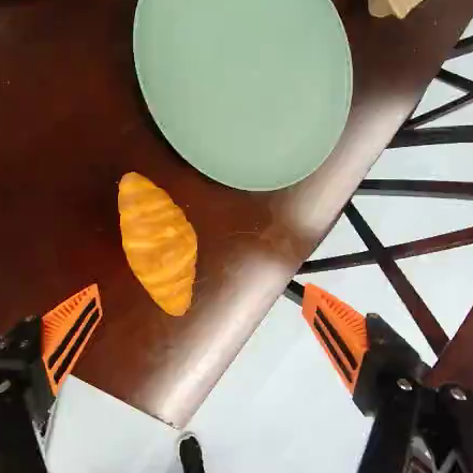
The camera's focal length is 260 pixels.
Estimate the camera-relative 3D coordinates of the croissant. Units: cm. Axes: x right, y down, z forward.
[-3.5, 1.7, 22.0]
